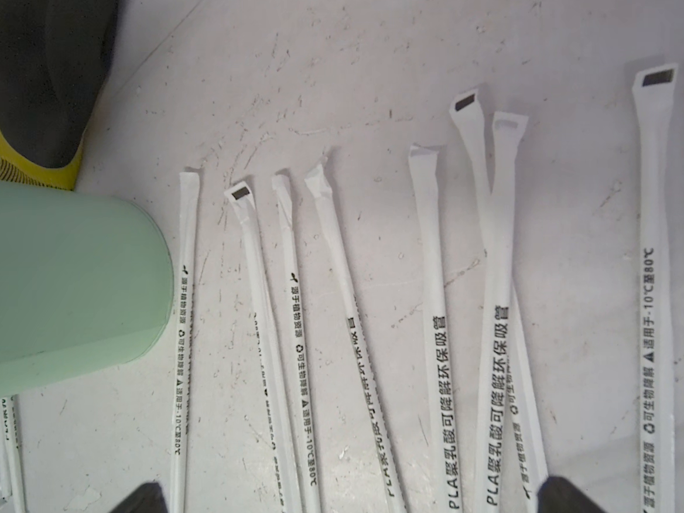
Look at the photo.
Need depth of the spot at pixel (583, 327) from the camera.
17.7 centimetres, roughly.
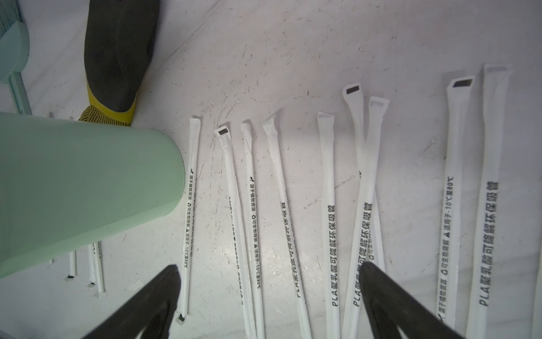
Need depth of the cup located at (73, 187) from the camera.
12.8 centimetres, roughly.
